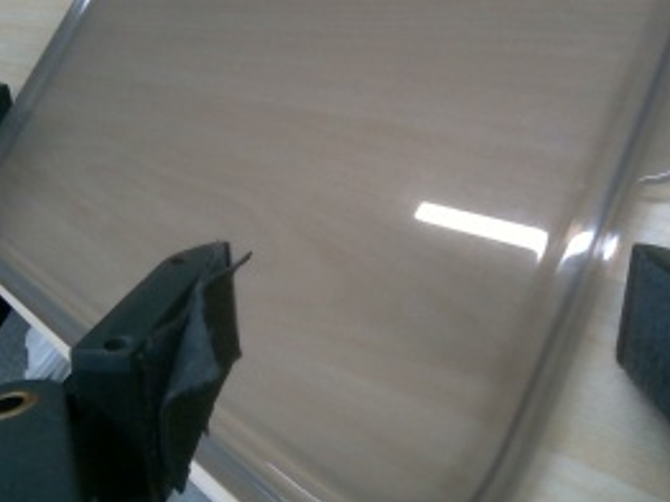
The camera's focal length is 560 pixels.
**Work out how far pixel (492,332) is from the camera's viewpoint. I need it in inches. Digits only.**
5.3

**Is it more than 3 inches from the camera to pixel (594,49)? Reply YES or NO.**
YES

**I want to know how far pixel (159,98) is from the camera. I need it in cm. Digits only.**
25.6

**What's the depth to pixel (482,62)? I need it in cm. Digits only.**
16.3

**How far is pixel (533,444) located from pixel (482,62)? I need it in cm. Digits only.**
10.8

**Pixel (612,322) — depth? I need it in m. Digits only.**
0.119

